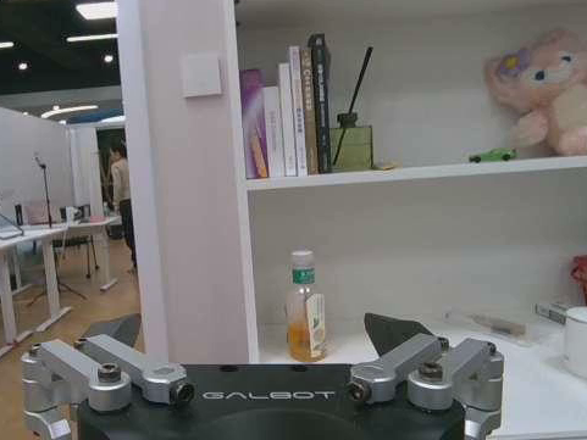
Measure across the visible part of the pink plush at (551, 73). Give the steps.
Real size: about 24.6 cm
Opposite edges: (551, 32), (551, 146)
Apparent size = 146 - 32 = 114 px
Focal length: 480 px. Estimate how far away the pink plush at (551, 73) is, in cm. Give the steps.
Depth = focal length * real size / apparent size = 480 * 24.6 / 114 = 103.6 cm
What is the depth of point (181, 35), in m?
1.069
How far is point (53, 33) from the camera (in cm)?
607.5
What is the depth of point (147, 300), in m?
1.111
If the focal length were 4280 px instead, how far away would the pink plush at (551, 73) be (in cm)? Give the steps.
Depth = focal length * real size / apparent size = 4280 * 24.6 / 114 = 923.6 cm
